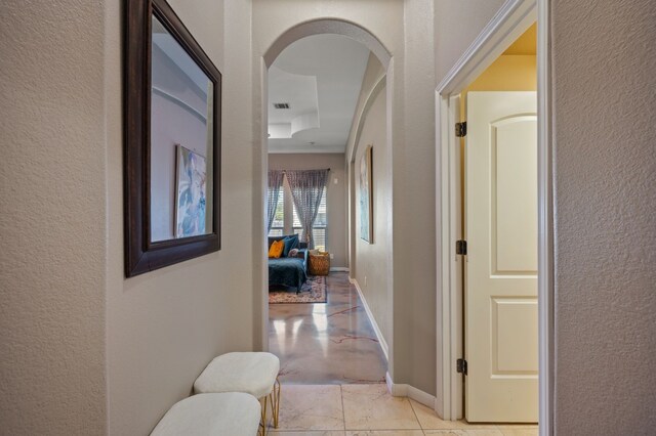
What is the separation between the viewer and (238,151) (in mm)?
2016

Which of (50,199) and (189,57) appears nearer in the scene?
(50,199)

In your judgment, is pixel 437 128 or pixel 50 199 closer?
pixel 50 199

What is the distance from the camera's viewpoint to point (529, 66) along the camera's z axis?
195cm

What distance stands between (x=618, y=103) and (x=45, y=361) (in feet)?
4.87

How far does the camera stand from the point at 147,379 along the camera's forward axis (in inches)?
43.6

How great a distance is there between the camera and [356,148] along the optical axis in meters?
5.66

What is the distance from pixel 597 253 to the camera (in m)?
0.80

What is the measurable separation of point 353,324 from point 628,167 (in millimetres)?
3378

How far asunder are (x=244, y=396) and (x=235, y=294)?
77 cm

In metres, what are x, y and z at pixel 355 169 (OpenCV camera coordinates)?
(0.53, -0.95, 6.17)

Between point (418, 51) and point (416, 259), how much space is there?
1369 mm

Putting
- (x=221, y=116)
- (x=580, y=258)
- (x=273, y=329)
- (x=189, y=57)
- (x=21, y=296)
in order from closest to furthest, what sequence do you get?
(x=21, y=296)
(x=580, y=258)
(x=189, y=57)
(x=221, y=116)
(x=273, y=329)

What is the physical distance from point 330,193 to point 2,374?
7.07 metres

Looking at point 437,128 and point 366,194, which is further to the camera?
point 366,194

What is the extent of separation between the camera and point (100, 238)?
33.8 inches

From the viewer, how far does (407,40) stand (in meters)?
2.12

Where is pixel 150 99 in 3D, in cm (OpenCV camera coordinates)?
(-60, -40, 107)

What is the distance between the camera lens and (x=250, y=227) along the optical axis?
2047 mm

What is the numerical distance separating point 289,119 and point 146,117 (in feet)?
16.7

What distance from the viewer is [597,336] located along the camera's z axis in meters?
0.80

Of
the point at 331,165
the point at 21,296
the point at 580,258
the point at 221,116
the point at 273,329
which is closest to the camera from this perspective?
the point at 21,296

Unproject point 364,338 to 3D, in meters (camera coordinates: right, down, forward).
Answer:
(0.38, 1.27, 3.34)
